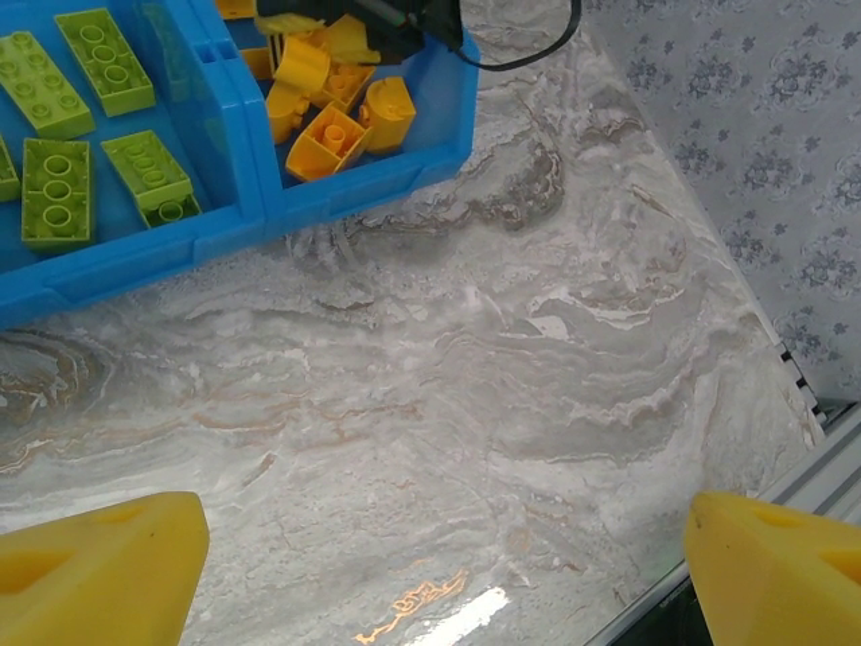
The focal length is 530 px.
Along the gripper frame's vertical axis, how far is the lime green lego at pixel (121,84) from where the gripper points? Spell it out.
Seven centimetres up
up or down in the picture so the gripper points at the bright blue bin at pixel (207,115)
Up
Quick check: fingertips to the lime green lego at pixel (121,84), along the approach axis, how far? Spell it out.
Twenty-nine centimetres
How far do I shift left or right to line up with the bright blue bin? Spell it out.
Twelve centimetres to the left
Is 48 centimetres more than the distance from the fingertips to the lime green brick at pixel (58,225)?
Yes
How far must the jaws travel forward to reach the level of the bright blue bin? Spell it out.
Twenty-two centimetres
